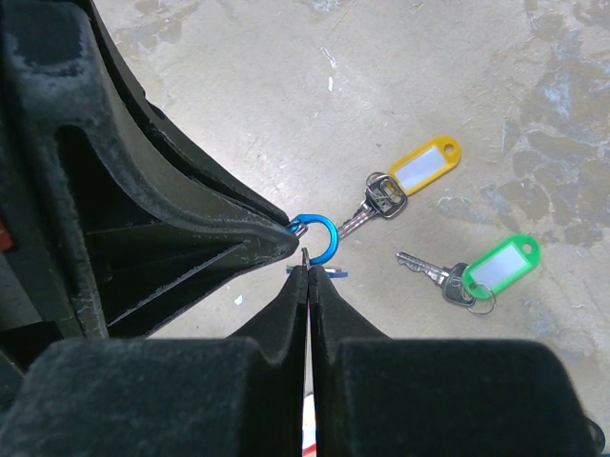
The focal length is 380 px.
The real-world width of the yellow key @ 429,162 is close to 2.1 centimetres.
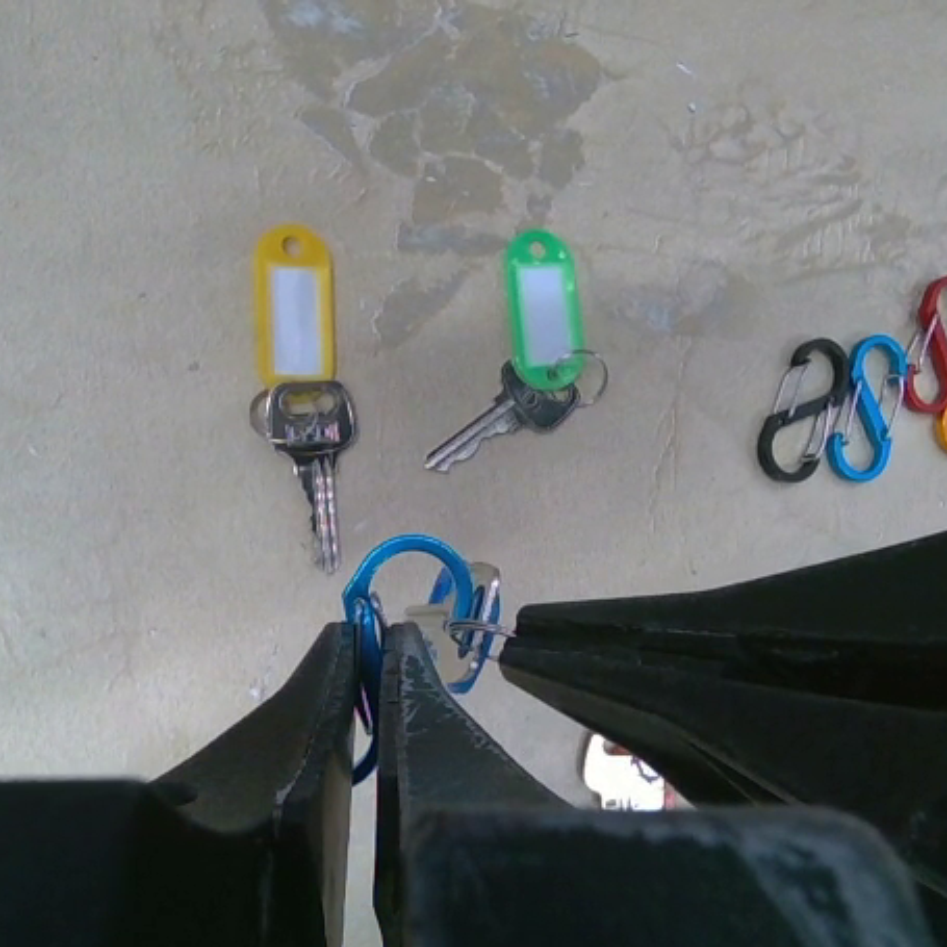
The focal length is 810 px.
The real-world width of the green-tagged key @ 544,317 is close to 2.2 centimetres.
